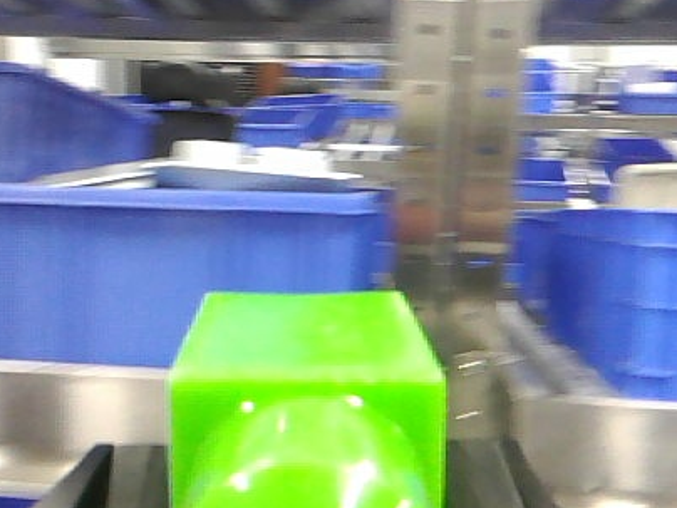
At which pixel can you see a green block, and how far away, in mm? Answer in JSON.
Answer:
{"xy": [307, 383], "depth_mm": 94}

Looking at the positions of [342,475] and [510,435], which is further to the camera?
[510,435]

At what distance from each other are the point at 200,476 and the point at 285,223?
23.24 inches

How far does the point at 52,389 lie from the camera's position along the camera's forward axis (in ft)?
2.176

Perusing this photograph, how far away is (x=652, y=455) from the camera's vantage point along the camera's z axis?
2.087 feet

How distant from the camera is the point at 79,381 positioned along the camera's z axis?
2.161ft

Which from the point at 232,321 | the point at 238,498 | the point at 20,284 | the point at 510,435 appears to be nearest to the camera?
the point at 238,498

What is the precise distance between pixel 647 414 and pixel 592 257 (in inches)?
6.97

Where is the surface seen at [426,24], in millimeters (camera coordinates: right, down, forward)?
(75, -196, 715)

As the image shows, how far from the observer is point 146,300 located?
2.298ft

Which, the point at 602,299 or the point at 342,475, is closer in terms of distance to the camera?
the point at 342,475

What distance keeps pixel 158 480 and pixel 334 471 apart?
3.4 centimetres

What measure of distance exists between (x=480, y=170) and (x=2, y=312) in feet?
1.405

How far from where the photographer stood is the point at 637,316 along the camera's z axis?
0.682 meters

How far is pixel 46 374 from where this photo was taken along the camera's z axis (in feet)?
2.167

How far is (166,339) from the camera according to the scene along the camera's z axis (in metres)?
0.696

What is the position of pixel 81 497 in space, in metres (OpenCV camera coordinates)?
(-0.031, 0.029, 0.097)

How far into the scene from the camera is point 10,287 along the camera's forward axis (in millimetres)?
702
